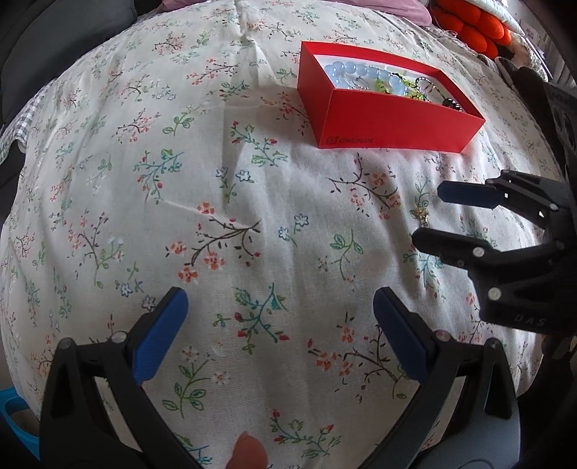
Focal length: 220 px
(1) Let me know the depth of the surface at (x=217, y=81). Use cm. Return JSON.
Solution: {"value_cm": 19}
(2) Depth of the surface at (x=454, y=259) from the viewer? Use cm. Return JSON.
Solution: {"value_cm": 10}
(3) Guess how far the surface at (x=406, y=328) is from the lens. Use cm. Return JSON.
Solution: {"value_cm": 7}
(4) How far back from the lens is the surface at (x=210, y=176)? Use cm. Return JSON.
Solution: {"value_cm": 15}
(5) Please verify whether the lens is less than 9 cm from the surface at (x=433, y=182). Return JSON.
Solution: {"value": false}
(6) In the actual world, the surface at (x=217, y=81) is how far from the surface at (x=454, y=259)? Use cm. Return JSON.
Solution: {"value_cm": 25}
